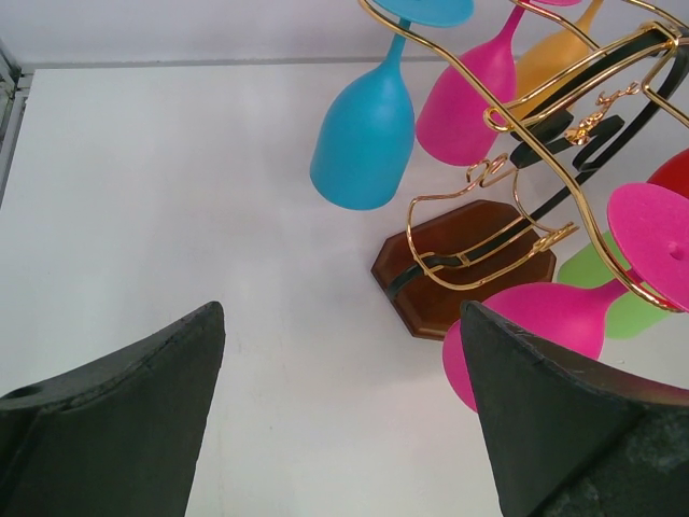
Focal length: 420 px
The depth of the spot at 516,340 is 0.103m.
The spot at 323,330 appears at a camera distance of 0.437m.
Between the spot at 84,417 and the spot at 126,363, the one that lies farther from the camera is the spot at 126,363.
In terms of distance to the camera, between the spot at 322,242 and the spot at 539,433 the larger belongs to the spot at 322,242.
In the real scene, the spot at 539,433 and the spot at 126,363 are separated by 0.091m, point to point.
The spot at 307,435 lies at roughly 0.384m from the camera.
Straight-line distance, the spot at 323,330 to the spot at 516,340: 0.344m.
